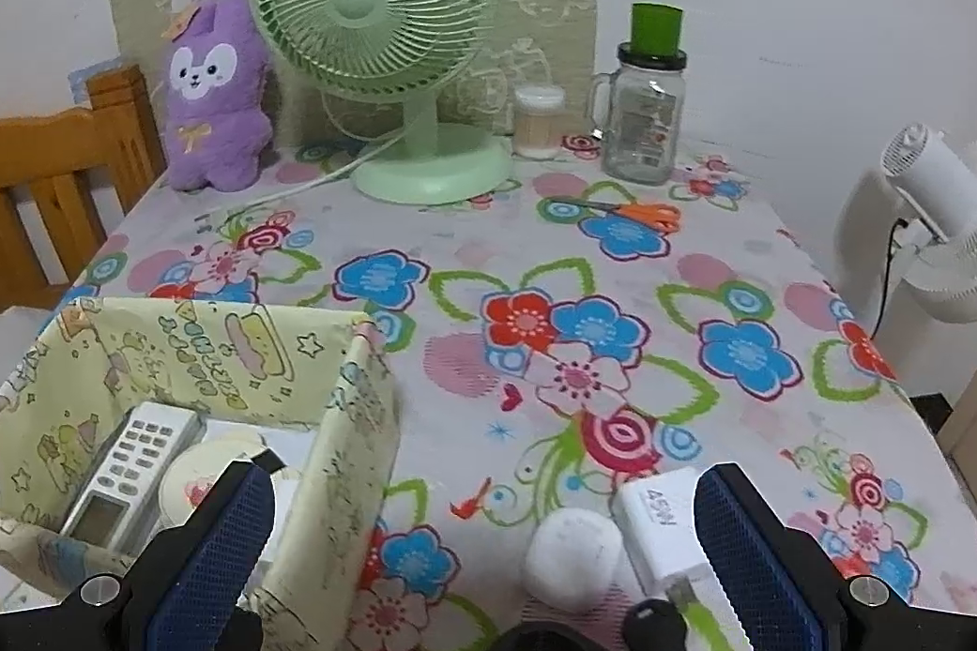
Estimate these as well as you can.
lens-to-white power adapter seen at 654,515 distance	0.261 m.
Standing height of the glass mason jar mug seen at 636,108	0.172 m.
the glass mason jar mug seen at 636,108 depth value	0.538 m.
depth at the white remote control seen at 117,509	0.254 m.
